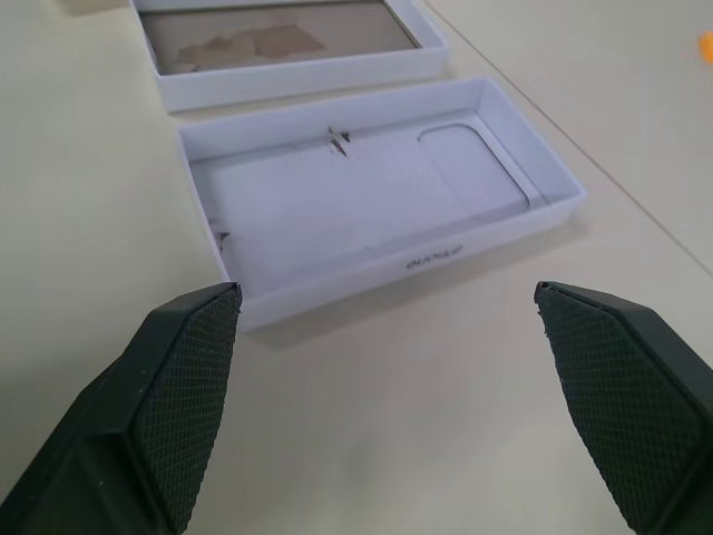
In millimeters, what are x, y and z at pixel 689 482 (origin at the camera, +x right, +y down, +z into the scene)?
(47, 30, 60)

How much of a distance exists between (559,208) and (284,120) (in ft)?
0.490

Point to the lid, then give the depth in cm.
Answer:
(368,202), 22.6 cm

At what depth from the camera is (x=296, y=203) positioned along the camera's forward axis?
219 millimetres

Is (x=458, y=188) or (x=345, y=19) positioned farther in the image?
(x=345, y=19)

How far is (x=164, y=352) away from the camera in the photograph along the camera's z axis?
0.219ft

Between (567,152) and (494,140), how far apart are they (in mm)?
49

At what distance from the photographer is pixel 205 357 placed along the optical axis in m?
0.078

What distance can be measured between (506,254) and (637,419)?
0.157 m

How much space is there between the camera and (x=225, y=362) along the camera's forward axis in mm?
90

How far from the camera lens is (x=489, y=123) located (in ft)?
0.893

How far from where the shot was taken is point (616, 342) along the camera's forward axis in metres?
0.073

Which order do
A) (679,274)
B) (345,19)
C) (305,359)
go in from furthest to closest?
(345,19), (679,274), (305,359)

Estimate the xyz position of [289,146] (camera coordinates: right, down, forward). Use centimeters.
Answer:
(-3.3, -6.5, 23.8)

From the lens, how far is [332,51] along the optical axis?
11.30 inches

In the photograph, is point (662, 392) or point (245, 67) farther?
point (245, 67)

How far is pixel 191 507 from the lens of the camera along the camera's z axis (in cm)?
7.1

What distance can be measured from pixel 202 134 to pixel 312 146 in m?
0.058
